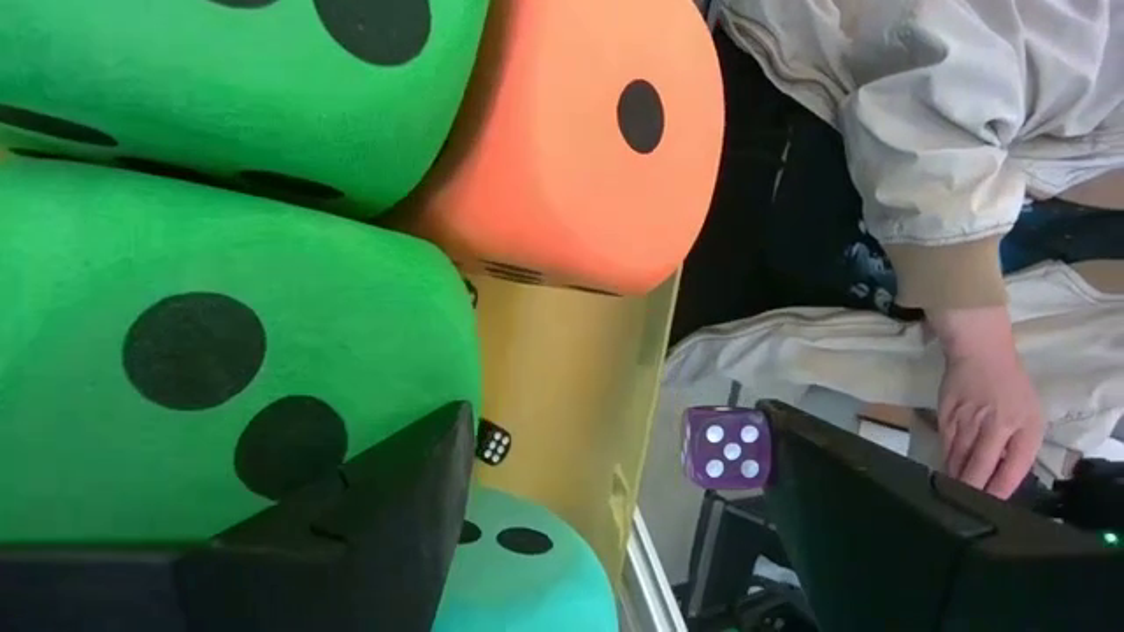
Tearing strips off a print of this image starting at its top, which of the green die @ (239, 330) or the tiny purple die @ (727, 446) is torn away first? the green die
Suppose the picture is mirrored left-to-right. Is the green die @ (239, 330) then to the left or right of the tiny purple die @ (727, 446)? right
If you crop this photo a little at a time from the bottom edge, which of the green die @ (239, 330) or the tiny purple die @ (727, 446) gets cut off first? the tiny purple die
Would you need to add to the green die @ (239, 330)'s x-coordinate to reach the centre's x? yes
